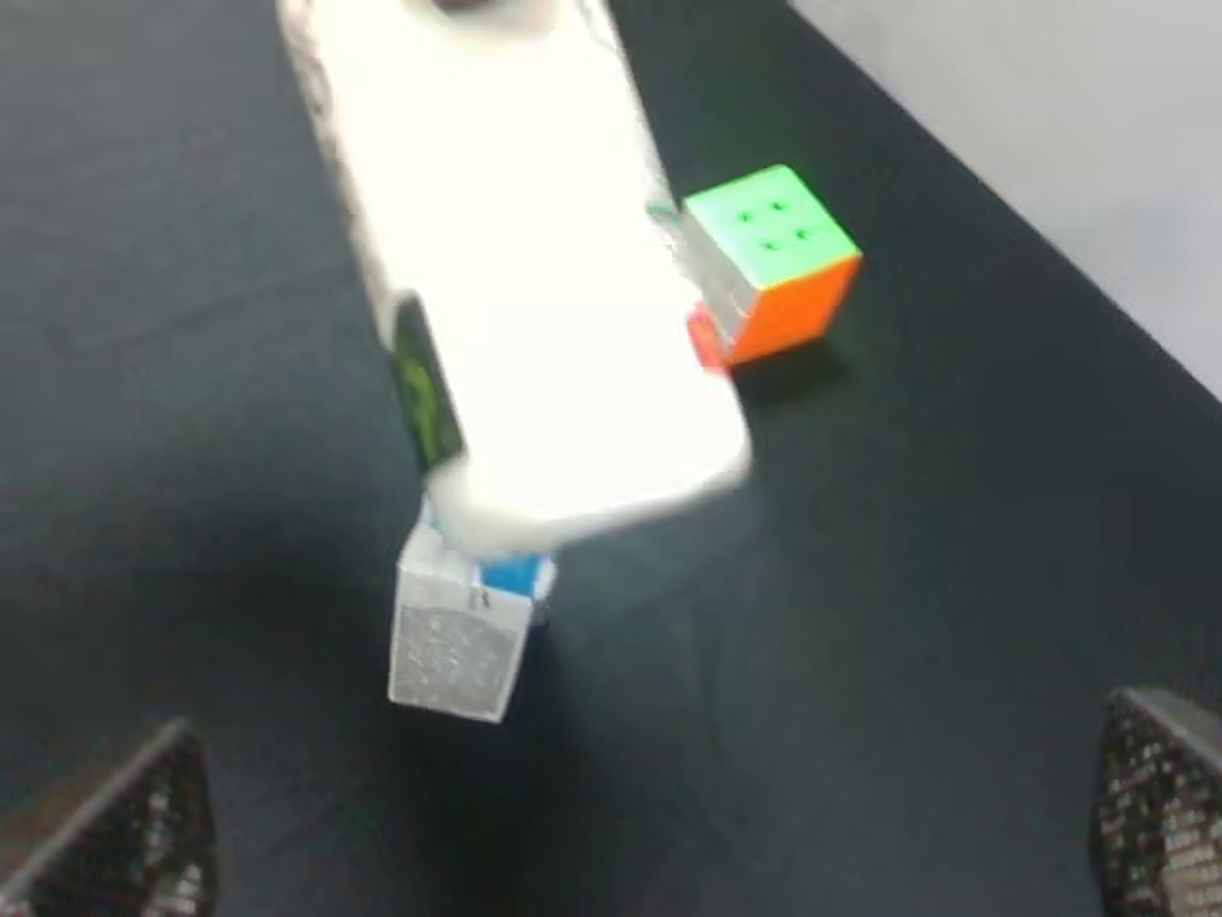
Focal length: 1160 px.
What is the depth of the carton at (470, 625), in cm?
35.3
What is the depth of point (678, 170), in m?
0.571
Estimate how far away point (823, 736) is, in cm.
43.3
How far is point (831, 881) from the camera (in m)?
0.406
